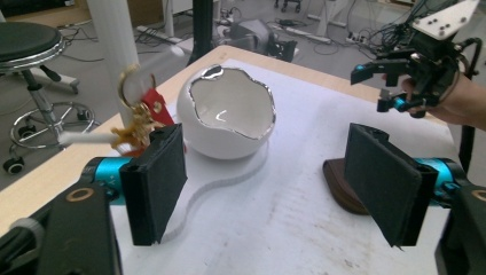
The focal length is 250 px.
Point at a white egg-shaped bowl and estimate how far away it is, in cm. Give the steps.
Location: (227, 116)
Endpoints: (177, 112), (274, 112)
Size in pixels = 274 − 177 = 97 px
Actual size ≈ 13.3 cm
Depth = focal length × actual size / size in pixels = 250 × 13.3 / 97 = 34.3 cm
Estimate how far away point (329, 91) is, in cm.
55.8
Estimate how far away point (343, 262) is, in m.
0.27
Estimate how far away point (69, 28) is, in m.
2.16
